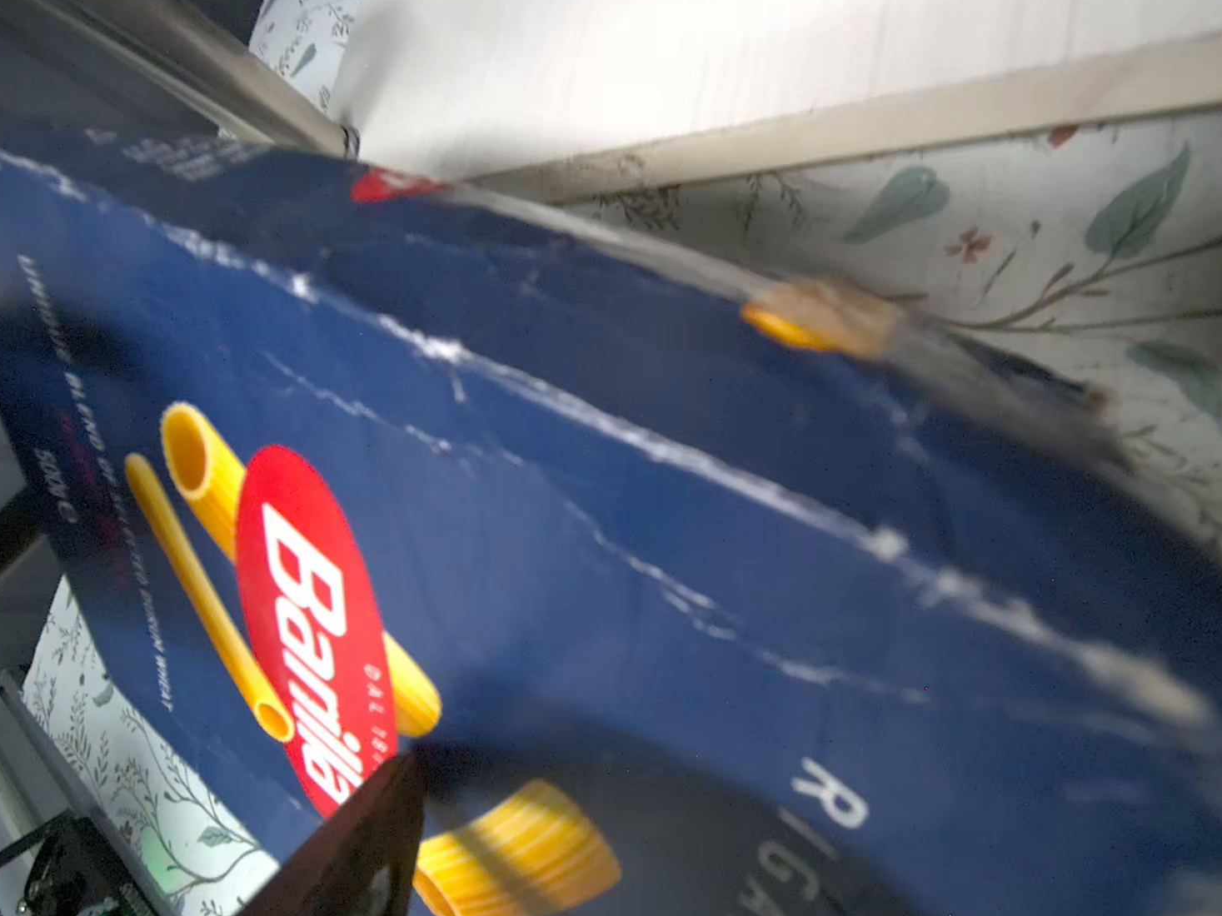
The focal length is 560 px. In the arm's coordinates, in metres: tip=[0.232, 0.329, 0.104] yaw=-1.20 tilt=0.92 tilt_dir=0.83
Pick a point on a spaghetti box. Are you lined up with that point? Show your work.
Spaghetti box: pixel (659, 465)
Where the gripper would land if it went straight down: (621, 785)
Offset right in the picture ≈ 0.031 m
Offset up in the picture ≈ 0.034 m
Picture right, in the arm's axes = (cos(yaw), sin(yaw)) = (cos(-1.20), sin(-1.20)) = (0.362, -0.932)
Picture up, in the arm's axes = (-sin(yaw), cos(yaw)) = (0.932, 0.362)
Move = offset right × picture right + offset up × picture up = 0.031 × (0.362, -0.932) + 0.034 × (0.932, 0.362) = (0.043, -0.017) m
Goal = tip + move = (0.232, 0.329) + (0.043, -0.017) = (0.275, 0.312) m
Length of the move = √(0.043² + (-0.017)²) = 0.046 m
Lined up (within 0.02 m)? 0.046 ≥ 0.02, so no
